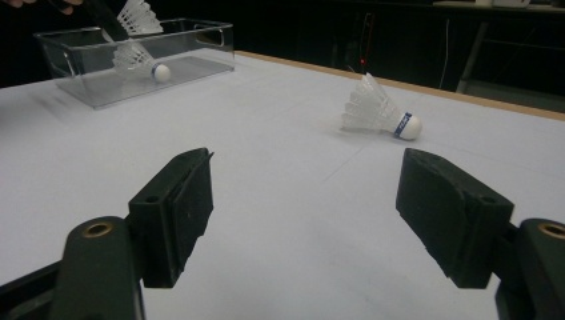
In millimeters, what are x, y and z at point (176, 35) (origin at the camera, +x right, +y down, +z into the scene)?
(-151, -178, 413)

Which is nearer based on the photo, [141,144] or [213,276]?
[213,276]

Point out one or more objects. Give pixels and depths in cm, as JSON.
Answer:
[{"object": "held shuttlecock", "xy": [139, 16], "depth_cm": 42.9}]

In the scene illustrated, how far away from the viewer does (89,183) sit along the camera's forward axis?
24.3 centimetres

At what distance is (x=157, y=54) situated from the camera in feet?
1.34

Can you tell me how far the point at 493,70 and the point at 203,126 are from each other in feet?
5.07

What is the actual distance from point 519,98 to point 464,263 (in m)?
1.67

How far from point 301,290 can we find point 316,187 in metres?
0.09

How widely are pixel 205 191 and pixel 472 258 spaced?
0.08 m

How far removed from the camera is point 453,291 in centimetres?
15.9

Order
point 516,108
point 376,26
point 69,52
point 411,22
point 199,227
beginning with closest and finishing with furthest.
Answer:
point 199,227, point 69,52, point 516,108, point 411,22, point 376,26

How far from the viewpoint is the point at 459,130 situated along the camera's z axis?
327 mm

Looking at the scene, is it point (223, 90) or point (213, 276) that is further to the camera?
point (223, 90)

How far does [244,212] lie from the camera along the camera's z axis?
0.21 m

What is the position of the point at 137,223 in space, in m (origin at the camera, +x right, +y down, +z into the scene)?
(-0.033, 0.014, 0.066)

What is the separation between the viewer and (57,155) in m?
0.28

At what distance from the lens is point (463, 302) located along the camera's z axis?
154 mm

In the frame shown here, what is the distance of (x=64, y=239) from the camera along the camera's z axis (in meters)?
0.19
